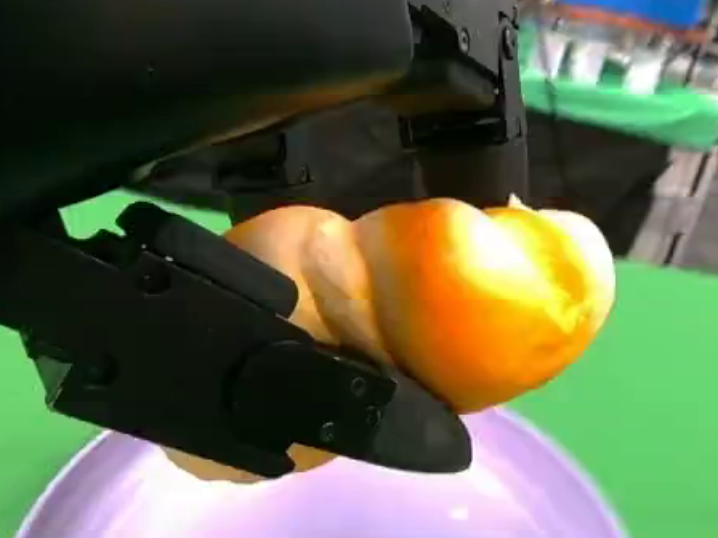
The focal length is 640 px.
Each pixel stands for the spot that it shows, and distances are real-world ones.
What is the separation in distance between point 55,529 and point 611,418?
0.249m

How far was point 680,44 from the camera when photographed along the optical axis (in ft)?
3.152

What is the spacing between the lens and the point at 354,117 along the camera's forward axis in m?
0.911

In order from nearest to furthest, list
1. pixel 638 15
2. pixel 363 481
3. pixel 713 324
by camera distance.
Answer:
pixel 363 481 → pixel 713 324 → pixel 638 15

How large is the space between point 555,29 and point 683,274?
0.574 m

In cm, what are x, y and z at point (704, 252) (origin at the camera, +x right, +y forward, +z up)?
(60.6, 105.2, 2.9)

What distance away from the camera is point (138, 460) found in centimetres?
24.4

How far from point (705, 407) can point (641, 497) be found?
9.7cm

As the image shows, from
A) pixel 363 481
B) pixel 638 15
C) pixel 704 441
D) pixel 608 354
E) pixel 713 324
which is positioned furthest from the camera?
pixel 638 15

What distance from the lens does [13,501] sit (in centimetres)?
23.9

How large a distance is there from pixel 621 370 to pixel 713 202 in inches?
31.95

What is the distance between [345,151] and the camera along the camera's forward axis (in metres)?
0.935

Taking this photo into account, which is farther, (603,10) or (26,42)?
(603,10)

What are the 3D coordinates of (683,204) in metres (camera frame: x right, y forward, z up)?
(0.519, 0.960, 0.104)

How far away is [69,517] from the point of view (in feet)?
0.705

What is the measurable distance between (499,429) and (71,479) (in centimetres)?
16.2

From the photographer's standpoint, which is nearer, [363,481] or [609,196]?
[363,481]

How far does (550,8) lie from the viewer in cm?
96.7

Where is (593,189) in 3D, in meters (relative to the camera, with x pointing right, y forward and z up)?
(0.368, 0.957, 0.125)

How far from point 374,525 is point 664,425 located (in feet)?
0.562

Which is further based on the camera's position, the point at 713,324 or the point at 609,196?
the point at 609,196

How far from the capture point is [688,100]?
913mm

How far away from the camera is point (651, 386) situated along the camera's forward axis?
34.8 centimetres
